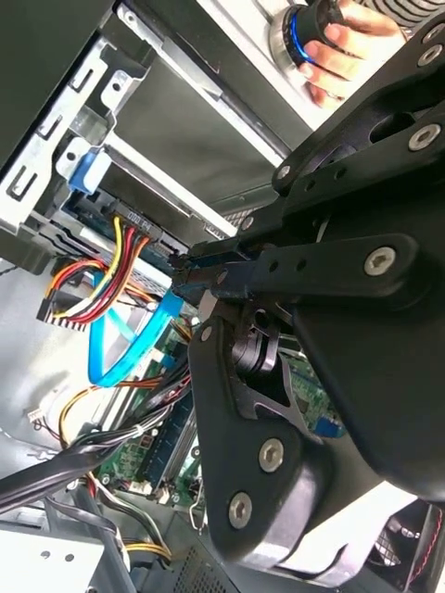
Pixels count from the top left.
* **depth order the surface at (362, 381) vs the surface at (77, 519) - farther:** The surface at (77, 519)
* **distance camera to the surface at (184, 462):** 32.7 cm
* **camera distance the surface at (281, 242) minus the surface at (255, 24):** -26.0 cm
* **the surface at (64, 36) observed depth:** 12.5 cm
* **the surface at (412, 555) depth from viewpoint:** 29.8 cm
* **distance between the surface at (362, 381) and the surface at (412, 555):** 33.4 cm
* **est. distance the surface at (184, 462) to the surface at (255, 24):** 43.8 cm
